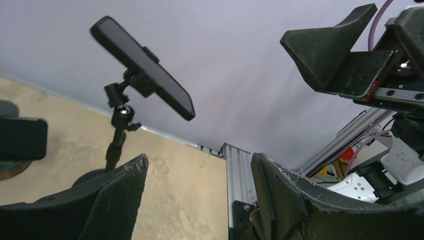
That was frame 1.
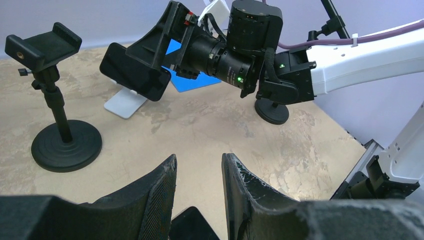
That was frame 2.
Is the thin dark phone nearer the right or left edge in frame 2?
Left
